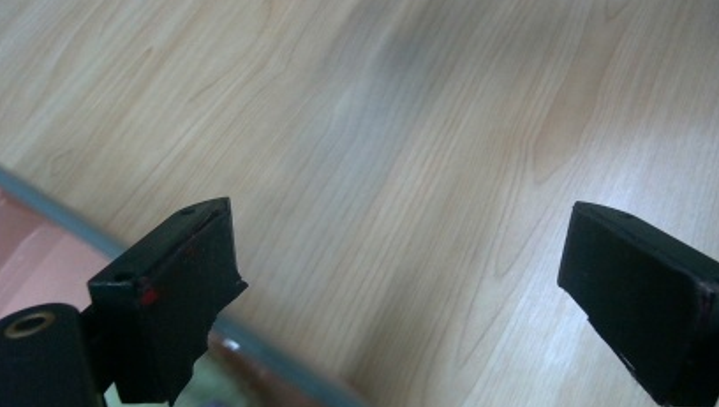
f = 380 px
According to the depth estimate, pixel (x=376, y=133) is 23.5 cm from the camera.
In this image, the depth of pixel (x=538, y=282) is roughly 19.5 cm.
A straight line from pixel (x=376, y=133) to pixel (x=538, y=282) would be 12.4 cm long.
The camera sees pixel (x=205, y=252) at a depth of 8.1 cm.
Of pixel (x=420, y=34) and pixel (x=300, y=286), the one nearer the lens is pixel (x=300, y=286).
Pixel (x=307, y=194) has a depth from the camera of 22.6 cm.
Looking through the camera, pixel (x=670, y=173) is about 20.6 cm away.
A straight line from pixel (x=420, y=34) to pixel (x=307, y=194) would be 13.3 cm long.
